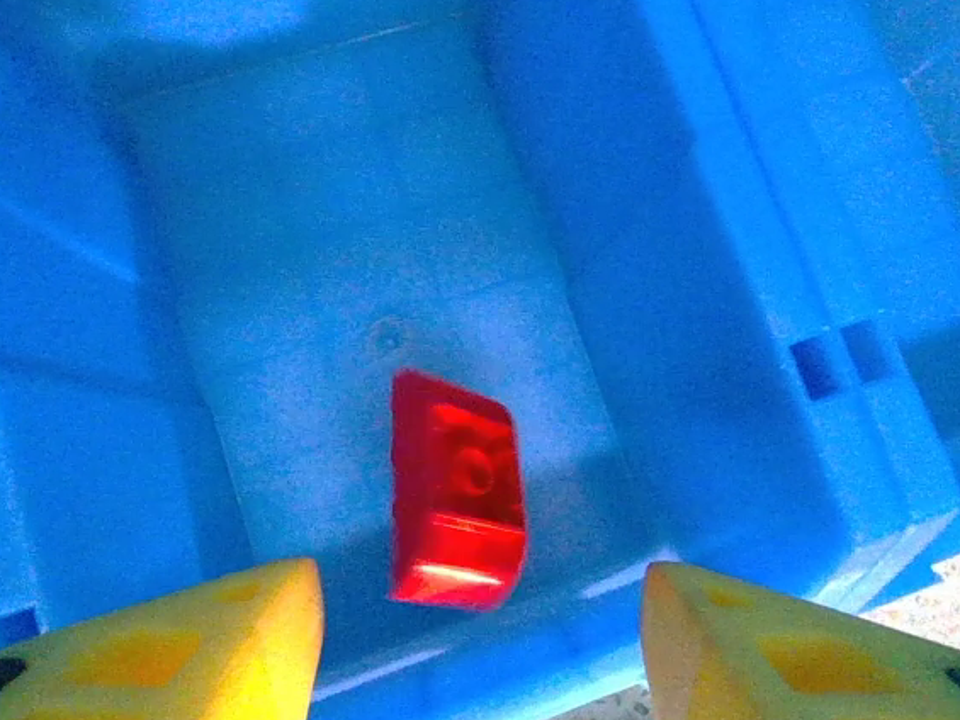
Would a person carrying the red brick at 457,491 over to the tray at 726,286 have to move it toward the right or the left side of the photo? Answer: Right.
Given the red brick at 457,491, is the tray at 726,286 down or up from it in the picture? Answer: Up.
